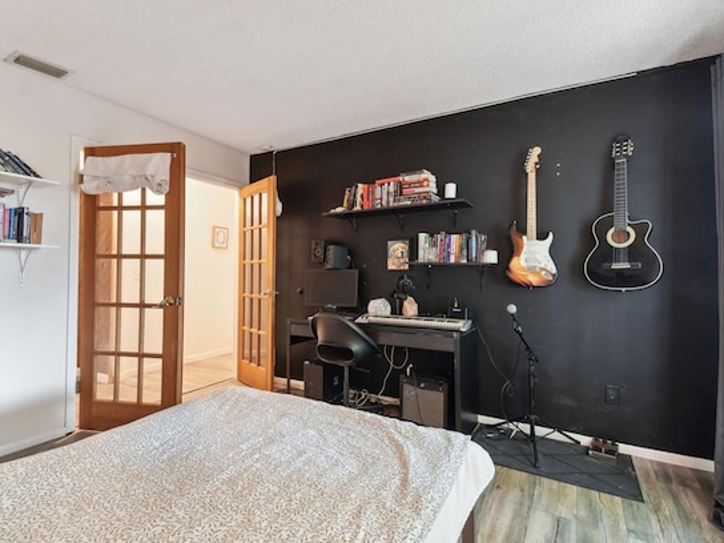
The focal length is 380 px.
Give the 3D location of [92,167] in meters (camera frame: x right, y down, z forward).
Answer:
(-1.86, -0.72, 2.53)

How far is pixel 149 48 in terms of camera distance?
2.10 metres

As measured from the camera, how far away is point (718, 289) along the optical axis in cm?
217

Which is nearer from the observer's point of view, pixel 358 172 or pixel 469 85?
pixel 469 85

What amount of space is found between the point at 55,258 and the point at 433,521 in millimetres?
2788

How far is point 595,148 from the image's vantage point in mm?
2524

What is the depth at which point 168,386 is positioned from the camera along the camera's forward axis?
8.54 feet

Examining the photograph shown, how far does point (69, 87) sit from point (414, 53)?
2.33m

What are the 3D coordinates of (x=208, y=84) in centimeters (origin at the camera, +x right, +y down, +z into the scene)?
(-104, -126, 251)

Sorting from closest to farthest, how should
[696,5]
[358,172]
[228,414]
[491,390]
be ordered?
[228,414] → [696,5] → [491,390] → [358,172]

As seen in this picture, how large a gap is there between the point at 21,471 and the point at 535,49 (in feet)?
9.32

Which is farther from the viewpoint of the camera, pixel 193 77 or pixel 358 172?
pixel 358 172

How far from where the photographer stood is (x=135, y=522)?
0.81 m

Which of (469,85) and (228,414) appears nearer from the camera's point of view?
(228,414)

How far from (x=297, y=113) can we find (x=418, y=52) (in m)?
1.16

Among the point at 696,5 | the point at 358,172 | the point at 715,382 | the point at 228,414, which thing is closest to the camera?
the point at 228,414

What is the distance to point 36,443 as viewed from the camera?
7.72 ft

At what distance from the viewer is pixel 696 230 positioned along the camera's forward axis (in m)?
2.27

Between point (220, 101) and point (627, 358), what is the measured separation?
3.26 metres

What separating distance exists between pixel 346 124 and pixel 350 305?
153 centimetres

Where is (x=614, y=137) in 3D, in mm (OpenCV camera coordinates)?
(1595, -849, 2472)

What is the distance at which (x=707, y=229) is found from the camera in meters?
2.24

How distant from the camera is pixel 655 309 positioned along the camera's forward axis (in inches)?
92.7
